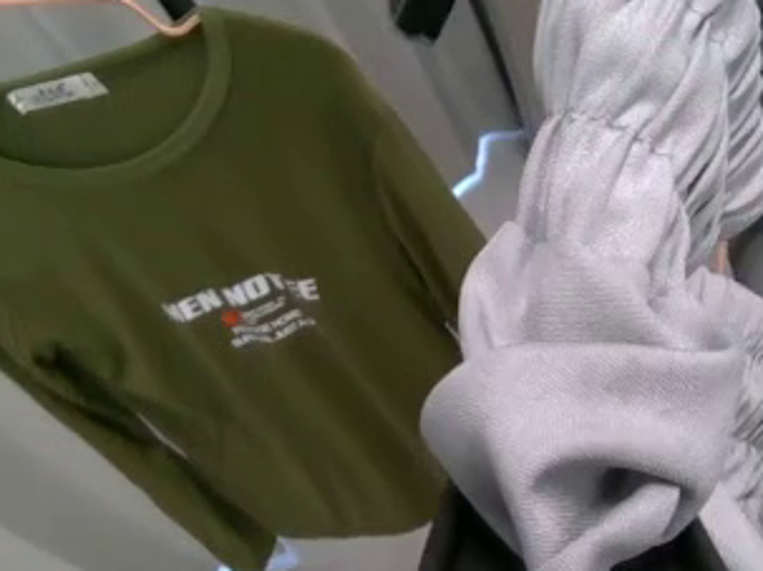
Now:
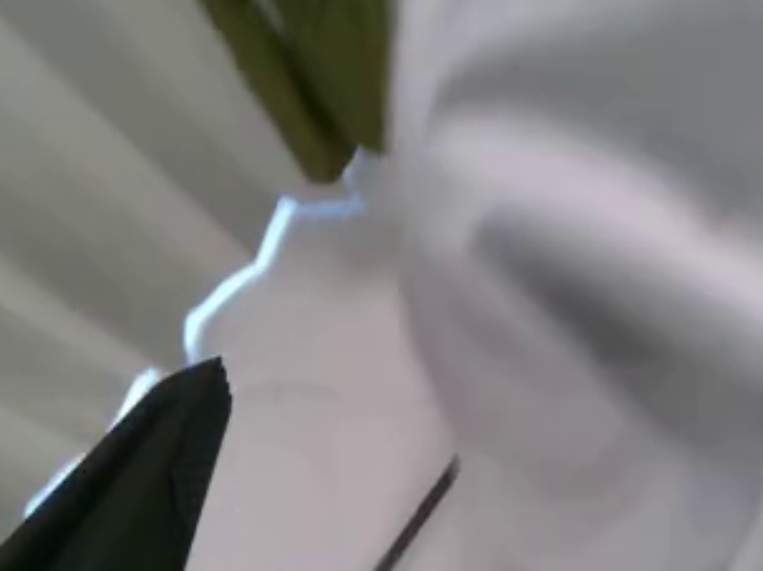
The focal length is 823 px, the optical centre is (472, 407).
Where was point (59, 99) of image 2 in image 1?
out of view
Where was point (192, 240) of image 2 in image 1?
out of view
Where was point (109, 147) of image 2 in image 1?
[45, 569]
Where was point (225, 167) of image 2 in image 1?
[160, 554]
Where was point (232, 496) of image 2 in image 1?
out of view
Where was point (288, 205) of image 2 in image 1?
out of view
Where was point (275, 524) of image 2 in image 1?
out of view
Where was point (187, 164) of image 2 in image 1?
[123, 563]
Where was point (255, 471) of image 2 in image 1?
out of view
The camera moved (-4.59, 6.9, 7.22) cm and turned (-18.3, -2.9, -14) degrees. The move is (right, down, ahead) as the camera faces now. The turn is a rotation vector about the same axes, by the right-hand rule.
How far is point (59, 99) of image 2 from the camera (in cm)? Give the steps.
Match in image 1: out of view, so can't triangulate
Depth ≈ 106.2 cm
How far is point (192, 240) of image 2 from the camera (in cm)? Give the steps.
Match in image 1: out of view, so can't triangulate
Depth ≈ 134.4 cm
